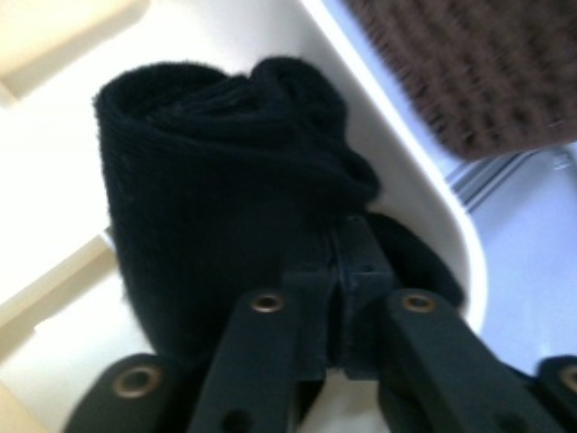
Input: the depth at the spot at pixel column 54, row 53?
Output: It's about 127 millimetres away.
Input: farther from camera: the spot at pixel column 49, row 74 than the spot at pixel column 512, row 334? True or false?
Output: false
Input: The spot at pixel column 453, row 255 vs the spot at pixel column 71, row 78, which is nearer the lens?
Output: I'd say the spot at pixel column 453, row 255.
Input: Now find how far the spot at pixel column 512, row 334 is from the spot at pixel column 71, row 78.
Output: 208 millimetres or so.
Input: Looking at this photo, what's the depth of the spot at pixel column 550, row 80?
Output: 117 millimetres from the camera.
